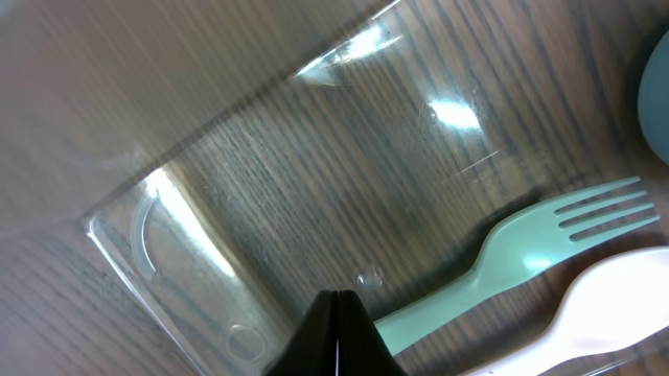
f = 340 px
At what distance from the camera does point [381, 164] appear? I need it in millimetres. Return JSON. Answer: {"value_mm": 121}
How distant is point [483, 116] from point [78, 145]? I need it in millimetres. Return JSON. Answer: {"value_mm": 149}
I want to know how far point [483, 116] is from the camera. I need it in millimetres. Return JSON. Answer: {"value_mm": 115}
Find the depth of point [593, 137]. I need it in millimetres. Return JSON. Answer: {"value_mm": 113}
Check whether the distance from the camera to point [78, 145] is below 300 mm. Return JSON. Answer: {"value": true}
